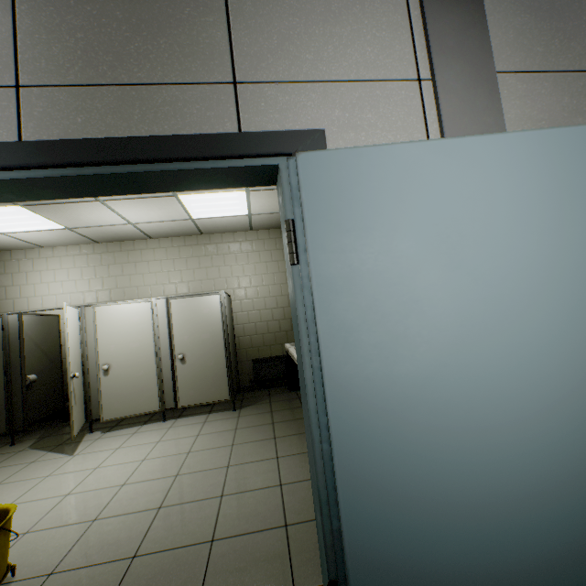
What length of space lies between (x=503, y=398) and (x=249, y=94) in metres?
1.54

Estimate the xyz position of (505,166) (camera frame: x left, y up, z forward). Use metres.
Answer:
(-0.82, 0.49, 1.13)

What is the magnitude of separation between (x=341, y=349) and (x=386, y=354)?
16 centimetres

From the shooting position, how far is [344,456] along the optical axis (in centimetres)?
103

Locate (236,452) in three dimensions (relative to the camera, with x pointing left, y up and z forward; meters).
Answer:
(0.62, -1.77, 3.24)

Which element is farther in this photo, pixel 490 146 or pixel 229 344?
pixel 229 344

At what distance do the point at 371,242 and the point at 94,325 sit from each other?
4.79 metres

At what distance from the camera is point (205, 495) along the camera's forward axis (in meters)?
2.50

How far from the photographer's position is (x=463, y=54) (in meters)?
1.31

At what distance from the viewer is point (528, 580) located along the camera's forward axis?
40.1 inches

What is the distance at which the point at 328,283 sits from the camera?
1.08 m

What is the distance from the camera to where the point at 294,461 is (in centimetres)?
291

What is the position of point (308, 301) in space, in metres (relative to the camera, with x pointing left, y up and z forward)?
(-0.06, -0.03, 1.13)

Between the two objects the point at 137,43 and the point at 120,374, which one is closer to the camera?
the point at 137,43

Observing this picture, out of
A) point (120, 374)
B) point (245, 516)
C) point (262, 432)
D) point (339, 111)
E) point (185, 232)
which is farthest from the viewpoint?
point (185, 232)

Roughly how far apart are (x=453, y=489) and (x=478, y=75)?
1.71 m

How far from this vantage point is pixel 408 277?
1.09m

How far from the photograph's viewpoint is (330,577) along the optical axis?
109 cm

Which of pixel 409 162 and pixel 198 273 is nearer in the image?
pixel 409 162

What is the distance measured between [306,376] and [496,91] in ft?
4.97

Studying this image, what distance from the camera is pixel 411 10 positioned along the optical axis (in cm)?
133

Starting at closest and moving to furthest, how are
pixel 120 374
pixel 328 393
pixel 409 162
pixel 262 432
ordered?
pixel 328 393
pixel 409 162
pixel 262 432
pixel 120 374

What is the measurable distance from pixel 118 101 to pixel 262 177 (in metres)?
0.62
